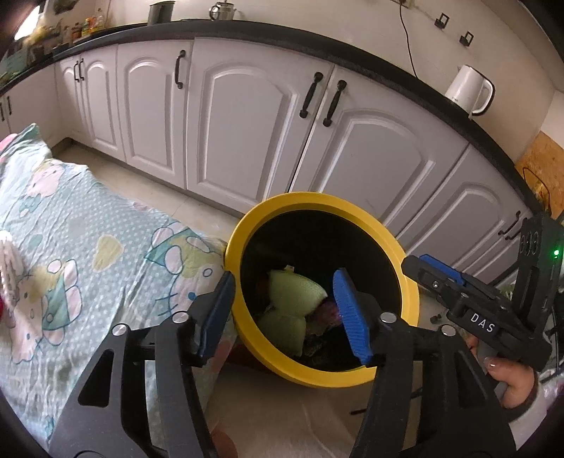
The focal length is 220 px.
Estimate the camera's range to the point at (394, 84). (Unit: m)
About 0.357 m from the camera.
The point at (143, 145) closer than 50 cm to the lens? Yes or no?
no
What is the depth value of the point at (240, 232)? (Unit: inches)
9.9 in.
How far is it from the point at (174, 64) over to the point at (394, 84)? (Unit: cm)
60.9 cm or so.
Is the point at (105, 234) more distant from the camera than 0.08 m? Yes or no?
yes
